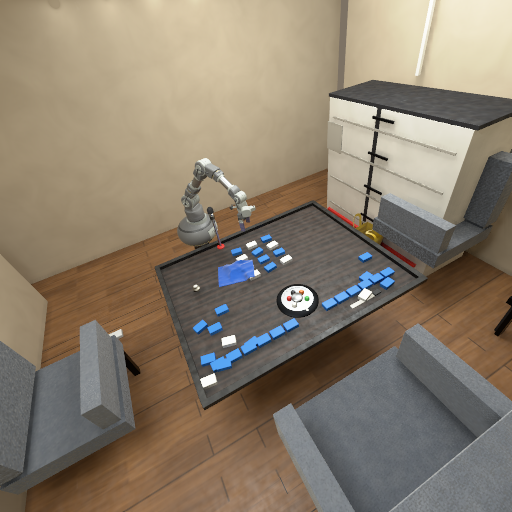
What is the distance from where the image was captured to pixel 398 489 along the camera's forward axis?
1133 mm

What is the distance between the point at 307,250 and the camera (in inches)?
81.64

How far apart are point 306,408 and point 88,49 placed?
3.321 meters

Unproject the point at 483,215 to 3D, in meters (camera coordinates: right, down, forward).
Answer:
(1.754, -0.312, 2.167)

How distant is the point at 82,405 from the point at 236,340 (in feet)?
2.722

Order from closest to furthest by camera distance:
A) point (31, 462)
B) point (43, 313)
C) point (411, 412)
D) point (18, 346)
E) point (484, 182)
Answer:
point (411, 412) < point (31, 462) < point (484, 182) < point (18, 346) < point (43, 313)

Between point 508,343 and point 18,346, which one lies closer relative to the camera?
point 508,343

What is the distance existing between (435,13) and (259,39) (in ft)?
5.534

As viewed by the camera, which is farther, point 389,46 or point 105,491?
point 389,46

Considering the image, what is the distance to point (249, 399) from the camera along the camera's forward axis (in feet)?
6.711

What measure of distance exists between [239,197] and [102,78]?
2.063 m

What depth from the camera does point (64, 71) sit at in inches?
98.94

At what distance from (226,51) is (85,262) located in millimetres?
2975

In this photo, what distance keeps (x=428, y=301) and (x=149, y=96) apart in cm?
333.6

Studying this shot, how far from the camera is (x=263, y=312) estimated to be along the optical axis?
67.55 inches

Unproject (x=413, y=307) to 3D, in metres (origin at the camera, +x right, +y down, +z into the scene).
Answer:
(1.353, 0.442, 2.415)

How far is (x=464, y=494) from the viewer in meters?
0.549

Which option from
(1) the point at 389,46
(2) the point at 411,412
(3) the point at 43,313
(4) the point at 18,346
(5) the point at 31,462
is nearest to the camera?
(2) the point at 411,412

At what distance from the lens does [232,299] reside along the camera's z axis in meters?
1.828

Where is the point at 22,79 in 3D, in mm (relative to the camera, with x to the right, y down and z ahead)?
(-2011, -1520, 2421)

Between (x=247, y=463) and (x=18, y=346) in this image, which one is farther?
(x=18, y=346)

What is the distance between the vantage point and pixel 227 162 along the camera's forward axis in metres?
3.693

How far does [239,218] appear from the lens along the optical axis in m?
1.899
